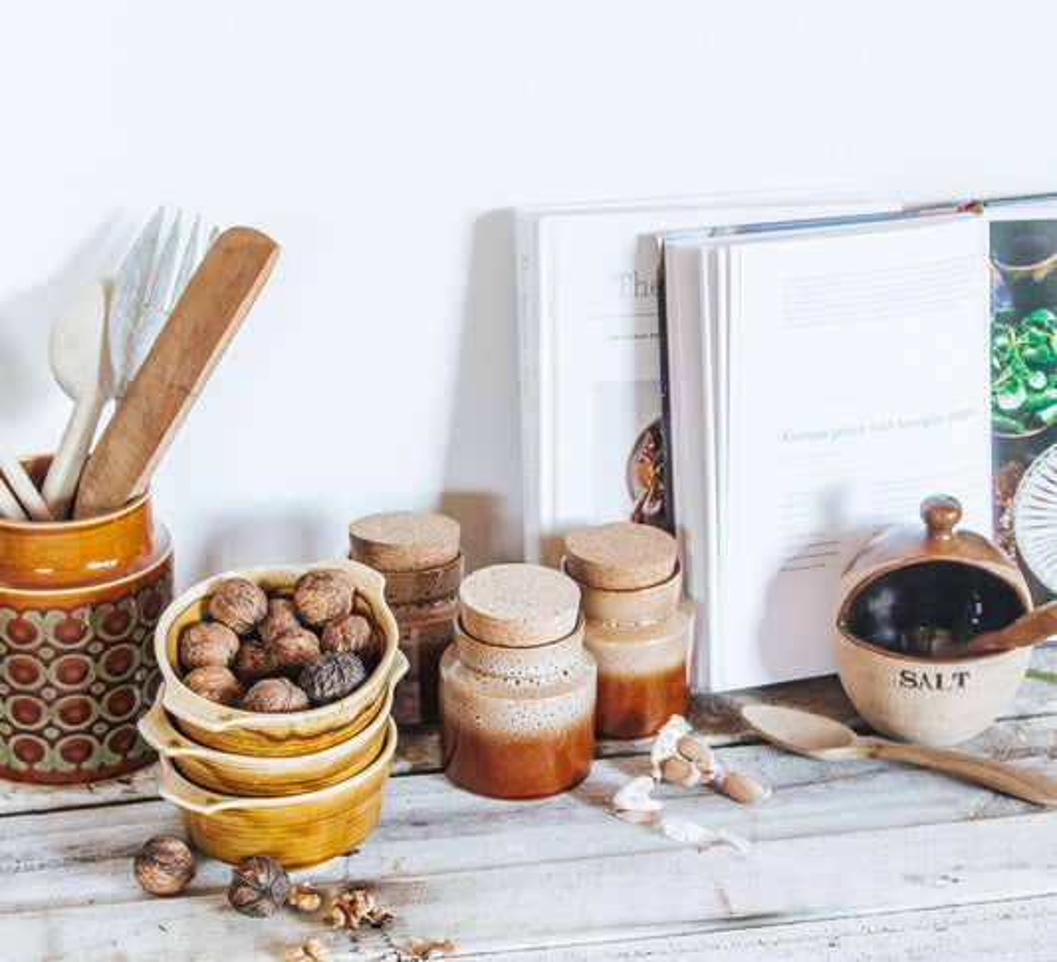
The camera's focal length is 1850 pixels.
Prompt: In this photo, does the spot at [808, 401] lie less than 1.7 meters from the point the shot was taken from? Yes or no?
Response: Yes.

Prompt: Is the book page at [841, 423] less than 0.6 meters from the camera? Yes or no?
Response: No.

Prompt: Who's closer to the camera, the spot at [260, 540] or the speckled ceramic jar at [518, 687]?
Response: speckled ceramic jar at [518, 687]

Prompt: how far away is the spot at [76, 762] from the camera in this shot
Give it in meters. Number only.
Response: 1.071

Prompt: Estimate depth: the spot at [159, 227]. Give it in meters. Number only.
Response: 1.086

